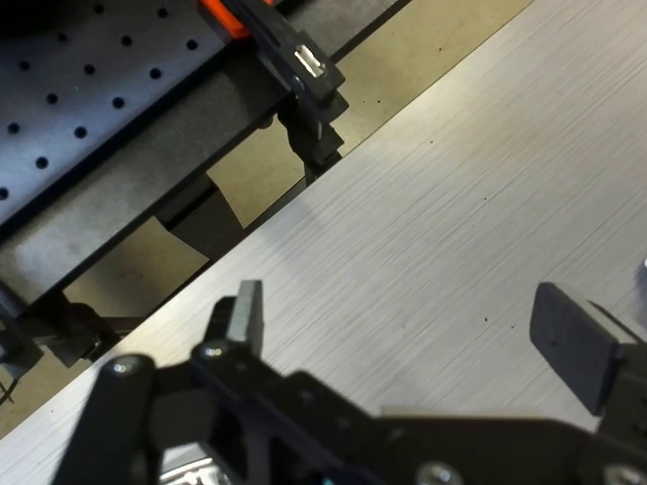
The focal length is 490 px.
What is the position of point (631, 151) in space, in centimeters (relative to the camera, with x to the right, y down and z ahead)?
(20.0, -5.9, 33.1)

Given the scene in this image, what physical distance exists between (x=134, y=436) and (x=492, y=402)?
262 millimetres

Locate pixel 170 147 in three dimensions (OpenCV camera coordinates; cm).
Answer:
(-8.6, -5.4, 27.4)

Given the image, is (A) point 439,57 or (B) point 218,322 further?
(A) point 439,57

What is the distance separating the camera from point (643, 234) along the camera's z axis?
0.32 metres

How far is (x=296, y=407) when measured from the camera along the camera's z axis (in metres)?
0.09

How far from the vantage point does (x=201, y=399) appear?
11.1 centimetres

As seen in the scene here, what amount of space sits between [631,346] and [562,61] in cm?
27.6

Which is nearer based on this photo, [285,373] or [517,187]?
[285,373]

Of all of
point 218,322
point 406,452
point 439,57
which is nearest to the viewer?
point 406,452

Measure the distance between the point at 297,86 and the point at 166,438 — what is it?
0.19 meters

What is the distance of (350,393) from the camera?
0.30 m

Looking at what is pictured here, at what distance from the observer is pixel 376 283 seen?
311 millimetres

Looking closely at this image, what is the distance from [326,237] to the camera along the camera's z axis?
31.4 centimetres

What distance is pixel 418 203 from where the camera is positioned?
320 mm

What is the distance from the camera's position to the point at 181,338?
30.0cm

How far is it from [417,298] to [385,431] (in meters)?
0.23

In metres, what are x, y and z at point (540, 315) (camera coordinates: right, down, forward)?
(0.067, 0.023, 0.157)

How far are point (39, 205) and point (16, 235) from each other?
2.0 cm

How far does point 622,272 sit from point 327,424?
0.977ft

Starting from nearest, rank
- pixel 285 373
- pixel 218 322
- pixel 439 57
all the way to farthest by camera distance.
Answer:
pixel 218 322, pixel 285 373, pixel 439 57

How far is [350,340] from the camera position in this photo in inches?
12.01

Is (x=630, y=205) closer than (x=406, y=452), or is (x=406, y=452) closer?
(x=406, y=452)
